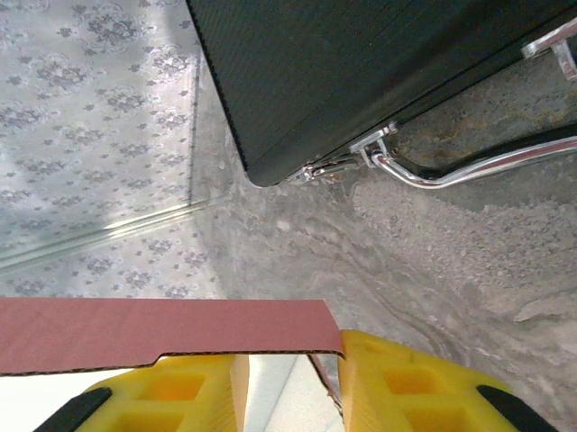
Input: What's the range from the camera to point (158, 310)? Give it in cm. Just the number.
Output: 8.9
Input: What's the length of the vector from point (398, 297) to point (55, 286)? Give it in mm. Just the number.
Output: 733
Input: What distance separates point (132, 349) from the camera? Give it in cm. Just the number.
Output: 7.5
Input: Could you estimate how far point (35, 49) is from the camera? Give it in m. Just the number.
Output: 0.373
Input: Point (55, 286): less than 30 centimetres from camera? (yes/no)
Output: No
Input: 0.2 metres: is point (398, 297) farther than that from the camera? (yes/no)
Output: Yes
